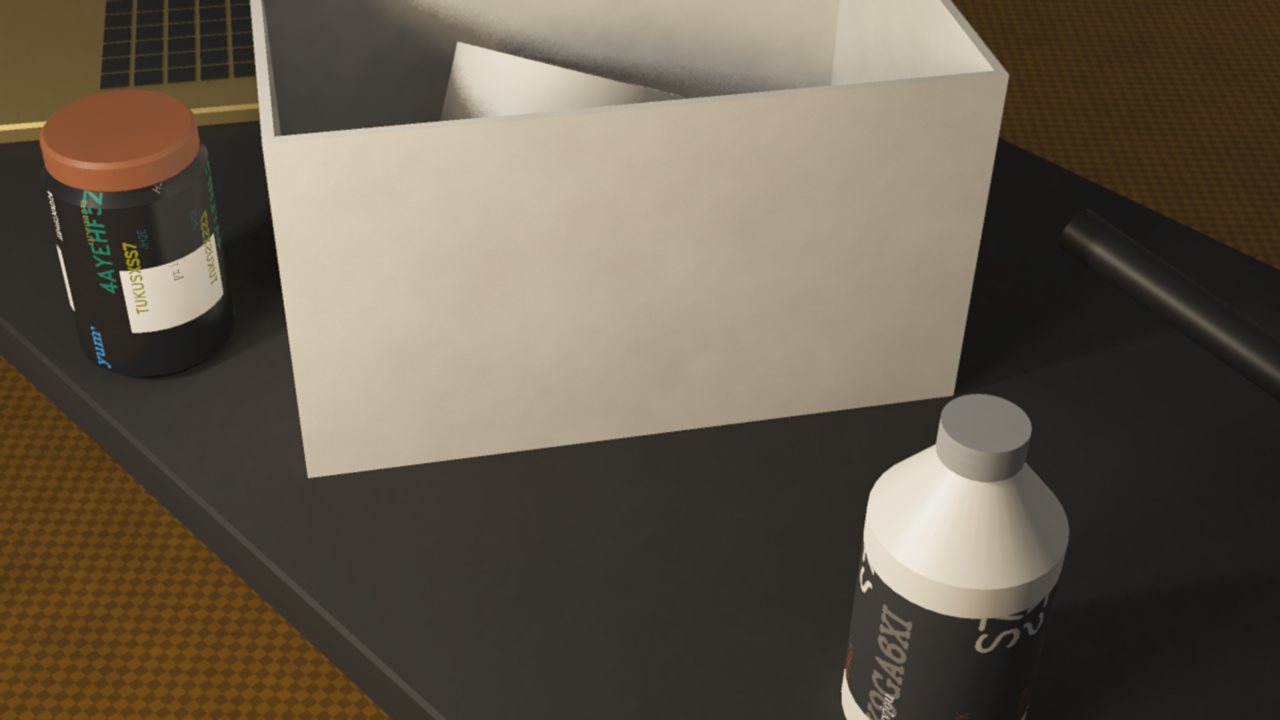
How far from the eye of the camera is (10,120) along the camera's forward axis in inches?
37.64

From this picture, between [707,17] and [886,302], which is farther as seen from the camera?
[707,17]

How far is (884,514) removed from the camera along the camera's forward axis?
1.921 ft

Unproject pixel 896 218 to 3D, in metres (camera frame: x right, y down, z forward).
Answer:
(0.110, -0.061, 0.728)

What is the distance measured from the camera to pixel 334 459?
744 mm

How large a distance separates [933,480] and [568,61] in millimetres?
379

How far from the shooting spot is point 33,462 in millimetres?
1709

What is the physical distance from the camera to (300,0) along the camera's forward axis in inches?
32.23

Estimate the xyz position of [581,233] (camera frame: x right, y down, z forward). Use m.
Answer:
(-0.024, -0.052, 0.698)

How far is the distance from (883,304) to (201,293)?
310mm

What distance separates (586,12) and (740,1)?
8.0cm

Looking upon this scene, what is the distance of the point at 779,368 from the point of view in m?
0.767

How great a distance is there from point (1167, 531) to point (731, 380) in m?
0.199

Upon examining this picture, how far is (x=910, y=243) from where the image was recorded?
2.423 feet

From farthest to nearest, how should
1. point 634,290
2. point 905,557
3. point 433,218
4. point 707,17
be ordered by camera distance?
point 707,17 > point 634,290 > point 433,218 > point 905,557

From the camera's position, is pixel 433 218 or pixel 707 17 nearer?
pixel 433 218

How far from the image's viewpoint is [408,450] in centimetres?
75.0

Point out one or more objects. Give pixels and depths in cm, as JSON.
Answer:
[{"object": "bottle", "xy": [956, 575], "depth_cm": 56.7}]
